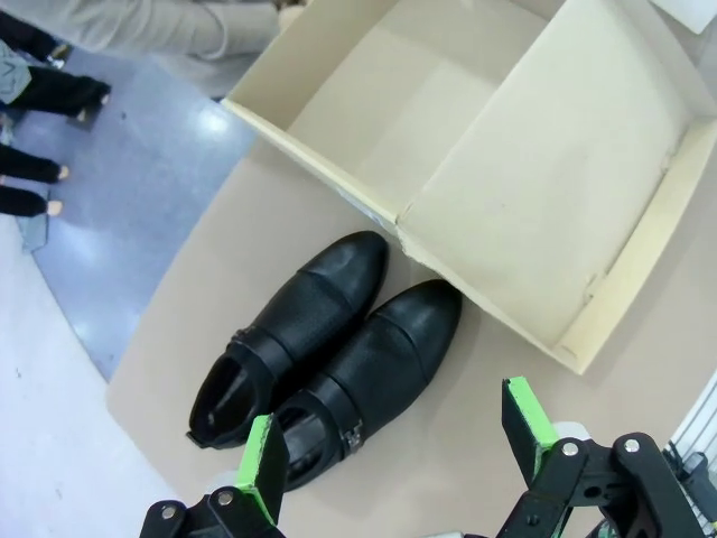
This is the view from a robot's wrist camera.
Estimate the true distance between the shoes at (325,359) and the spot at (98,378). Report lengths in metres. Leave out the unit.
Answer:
1.959
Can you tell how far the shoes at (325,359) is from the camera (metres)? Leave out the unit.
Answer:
0.378
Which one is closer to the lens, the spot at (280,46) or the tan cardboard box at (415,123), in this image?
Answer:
spot at (280,46)
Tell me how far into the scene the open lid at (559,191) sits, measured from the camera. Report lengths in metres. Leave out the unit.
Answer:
0.320
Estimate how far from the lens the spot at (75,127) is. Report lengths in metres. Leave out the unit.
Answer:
1.937
